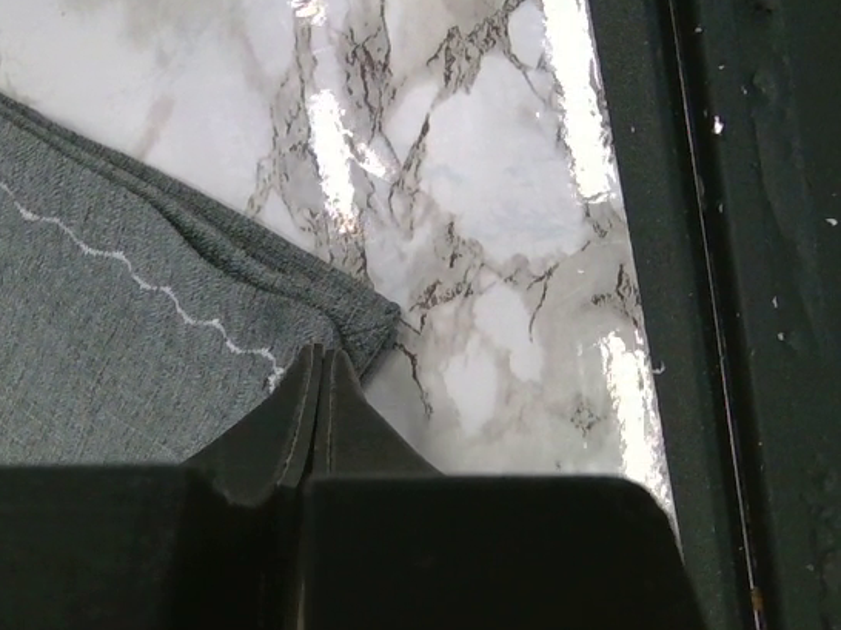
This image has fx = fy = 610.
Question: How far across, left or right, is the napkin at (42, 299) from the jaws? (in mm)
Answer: 91 millimetres left

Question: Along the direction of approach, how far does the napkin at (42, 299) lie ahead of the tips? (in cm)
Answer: 3.7 centimetres

